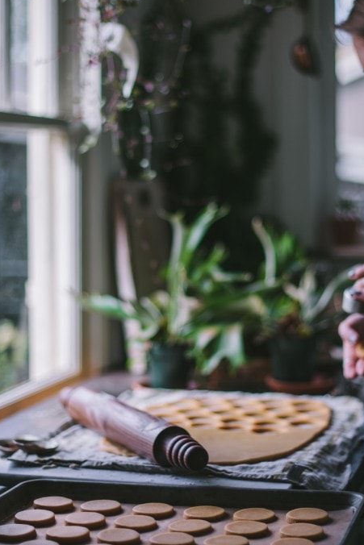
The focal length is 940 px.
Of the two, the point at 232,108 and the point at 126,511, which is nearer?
the point at 126,511

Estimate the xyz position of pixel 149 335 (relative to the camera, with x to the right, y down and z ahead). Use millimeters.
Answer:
(-82, 161, 2404)

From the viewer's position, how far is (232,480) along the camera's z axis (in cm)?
149

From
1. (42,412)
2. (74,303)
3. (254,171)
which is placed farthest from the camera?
(254,171)

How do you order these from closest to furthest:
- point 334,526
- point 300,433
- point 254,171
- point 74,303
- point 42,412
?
1. point 334,526
2. point 300,433
3. point 42,412
4. point 74,303
5. point 254,171

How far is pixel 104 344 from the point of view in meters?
2.75

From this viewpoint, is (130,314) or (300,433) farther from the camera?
(130,314)

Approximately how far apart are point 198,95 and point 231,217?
1.60 ft

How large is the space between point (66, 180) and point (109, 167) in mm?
194

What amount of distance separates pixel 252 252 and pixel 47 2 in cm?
130

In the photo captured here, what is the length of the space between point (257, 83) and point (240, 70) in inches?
3.7

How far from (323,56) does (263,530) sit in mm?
2729

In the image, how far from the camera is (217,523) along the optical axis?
135 cm

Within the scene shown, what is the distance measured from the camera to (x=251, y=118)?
351 centimetres

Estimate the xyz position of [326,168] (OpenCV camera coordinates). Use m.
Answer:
(0.58, -0.42, 3.75)

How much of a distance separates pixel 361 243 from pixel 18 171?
1762 millimetres

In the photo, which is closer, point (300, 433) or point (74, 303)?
point (300, 433)

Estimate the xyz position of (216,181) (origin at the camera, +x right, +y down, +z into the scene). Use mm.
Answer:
(129, -338, 3475)

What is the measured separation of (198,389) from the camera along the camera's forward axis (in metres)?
2.39

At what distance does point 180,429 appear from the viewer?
1541mm

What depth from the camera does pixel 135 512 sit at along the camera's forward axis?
4.51 ft

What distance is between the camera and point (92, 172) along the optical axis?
105 inches

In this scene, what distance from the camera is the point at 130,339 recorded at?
2561mm
